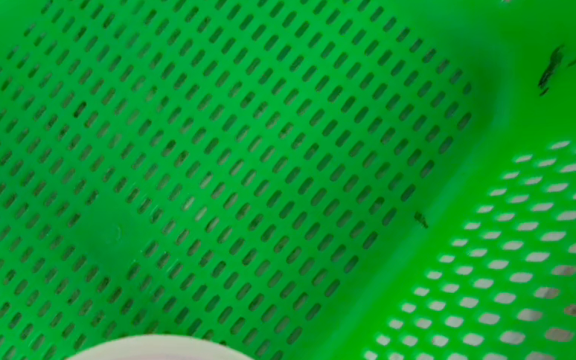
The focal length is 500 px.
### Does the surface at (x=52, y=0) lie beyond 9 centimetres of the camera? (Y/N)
Y

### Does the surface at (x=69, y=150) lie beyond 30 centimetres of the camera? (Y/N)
N

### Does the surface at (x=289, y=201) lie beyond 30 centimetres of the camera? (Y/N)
N

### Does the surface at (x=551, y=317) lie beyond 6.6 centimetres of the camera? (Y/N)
Y

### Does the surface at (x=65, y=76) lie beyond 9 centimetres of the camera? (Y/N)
Y

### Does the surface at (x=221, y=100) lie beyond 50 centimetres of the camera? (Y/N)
N

